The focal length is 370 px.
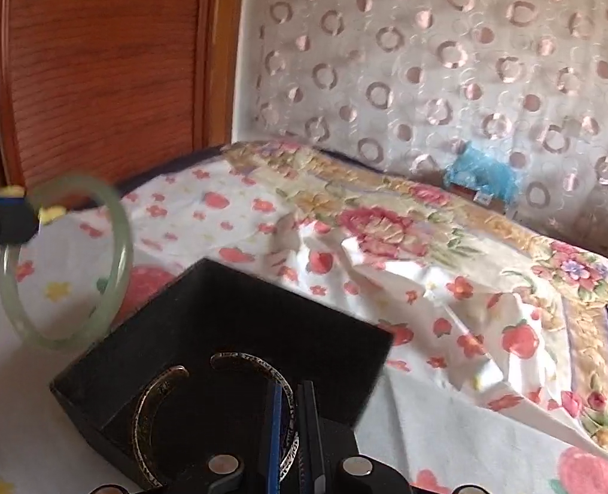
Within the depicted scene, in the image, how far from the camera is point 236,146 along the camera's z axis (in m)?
1.28

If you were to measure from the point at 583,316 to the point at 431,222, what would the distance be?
0.54 metres

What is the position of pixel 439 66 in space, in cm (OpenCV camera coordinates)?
(66.9, -92.2, 159.7)

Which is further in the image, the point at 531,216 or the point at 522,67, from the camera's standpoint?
the point at 531,216

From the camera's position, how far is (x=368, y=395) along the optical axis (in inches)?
5.95

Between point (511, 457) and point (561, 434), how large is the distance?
0.513 feet

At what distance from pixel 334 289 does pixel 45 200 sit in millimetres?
636

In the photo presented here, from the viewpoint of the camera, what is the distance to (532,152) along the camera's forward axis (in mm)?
1561

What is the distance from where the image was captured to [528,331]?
21.17 inches

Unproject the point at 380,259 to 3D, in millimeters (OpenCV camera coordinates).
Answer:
(172, 27, 822)

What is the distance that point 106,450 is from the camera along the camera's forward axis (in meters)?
0.13

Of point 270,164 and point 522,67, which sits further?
point 522,67

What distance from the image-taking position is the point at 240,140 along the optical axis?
2280mm

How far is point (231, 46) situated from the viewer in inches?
76.71

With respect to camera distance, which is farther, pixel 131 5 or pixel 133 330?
pixel 131 5

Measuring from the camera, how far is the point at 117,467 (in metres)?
0.15

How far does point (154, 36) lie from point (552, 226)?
6.236 feet
